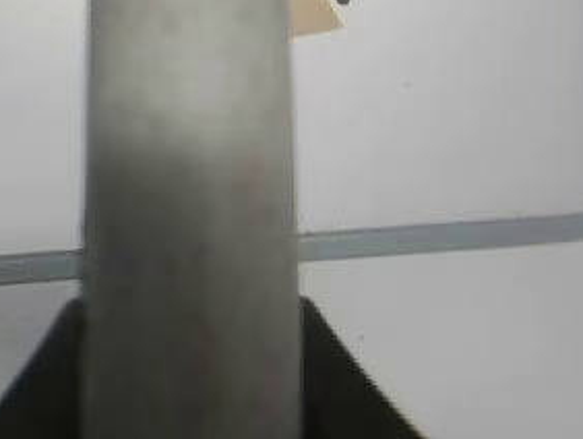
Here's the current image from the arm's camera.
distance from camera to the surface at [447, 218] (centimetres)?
28.0cm
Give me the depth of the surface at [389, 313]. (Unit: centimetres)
28.7cm
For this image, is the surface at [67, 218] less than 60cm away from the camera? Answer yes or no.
yes
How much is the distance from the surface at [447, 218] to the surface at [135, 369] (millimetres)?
200mm
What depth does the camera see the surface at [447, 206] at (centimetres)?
27.9cm
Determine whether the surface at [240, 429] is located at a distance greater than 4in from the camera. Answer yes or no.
no
